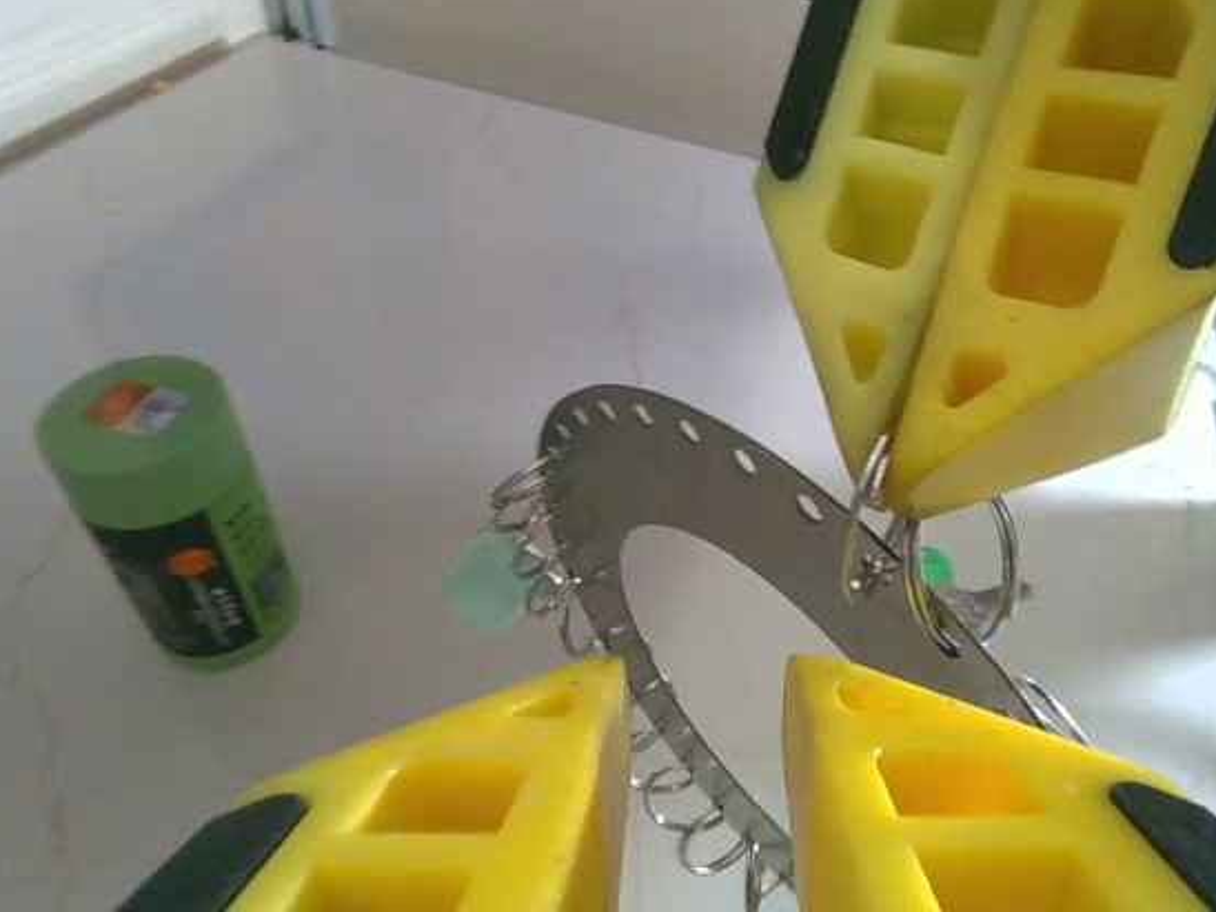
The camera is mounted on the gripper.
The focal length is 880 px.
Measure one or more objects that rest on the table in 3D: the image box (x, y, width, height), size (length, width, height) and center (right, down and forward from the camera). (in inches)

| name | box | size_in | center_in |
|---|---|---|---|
| green plastic jar | [36, 355, 261, 315] | [1.9, 1.8, 4.2] | [-5.4, 1.0, 11.9] |

